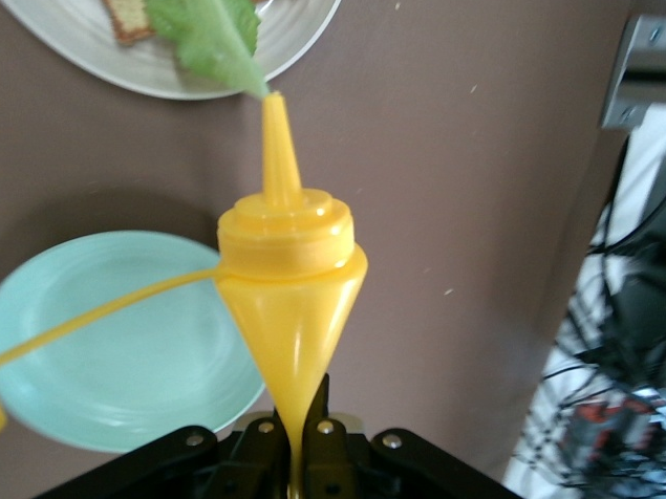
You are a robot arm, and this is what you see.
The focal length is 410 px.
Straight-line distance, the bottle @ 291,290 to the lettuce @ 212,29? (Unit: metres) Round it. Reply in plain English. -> My estimate is 0.16 meters.
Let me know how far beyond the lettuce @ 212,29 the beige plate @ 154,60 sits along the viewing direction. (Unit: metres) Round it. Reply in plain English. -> My estimate is 0.04 meters.
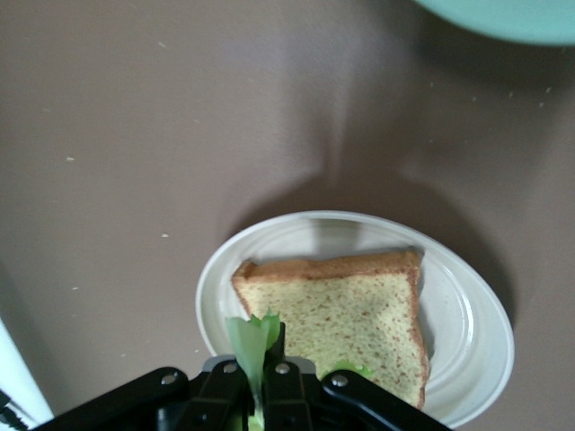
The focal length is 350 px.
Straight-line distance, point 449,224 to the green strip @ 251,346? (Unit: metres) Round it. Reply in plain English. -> My estimate is 0.13 meters.
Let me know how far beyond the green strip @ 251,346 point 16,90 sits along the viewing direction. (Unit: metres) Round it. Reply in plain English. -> My estimate is 0.10 meters.
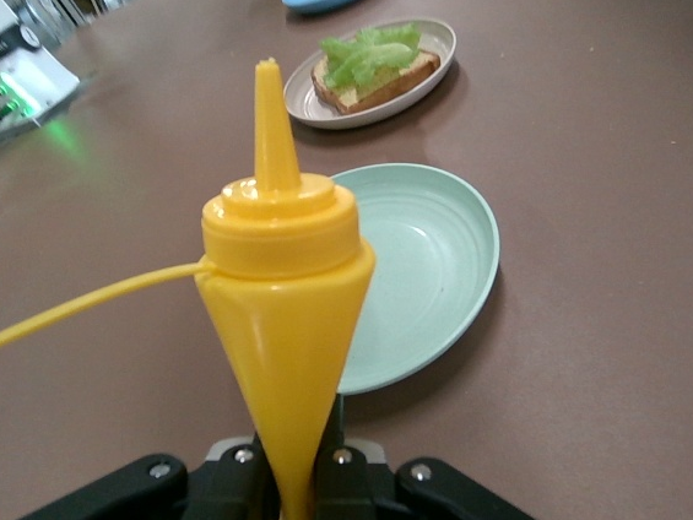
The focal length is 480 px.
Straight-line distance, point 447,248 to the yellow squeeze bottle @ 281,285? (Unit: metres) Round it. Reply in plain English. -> My estimate is 0.24 meters.
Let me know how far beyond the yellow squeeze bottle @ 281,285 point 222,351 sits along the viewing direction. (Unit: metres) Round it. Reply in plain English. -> My estimate is 0.24 meters.
